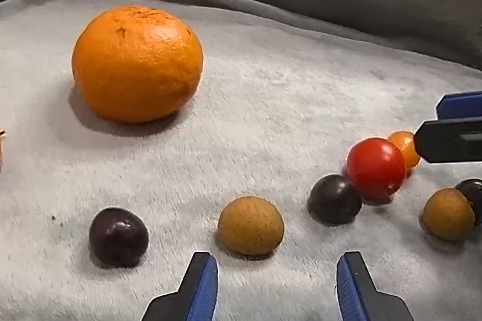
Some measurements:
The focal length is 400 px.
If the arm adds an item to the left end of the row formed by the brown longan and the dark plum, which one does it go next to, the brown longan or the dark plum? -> the dark plum
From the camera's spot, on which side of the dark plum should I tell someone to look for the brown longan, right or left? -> right
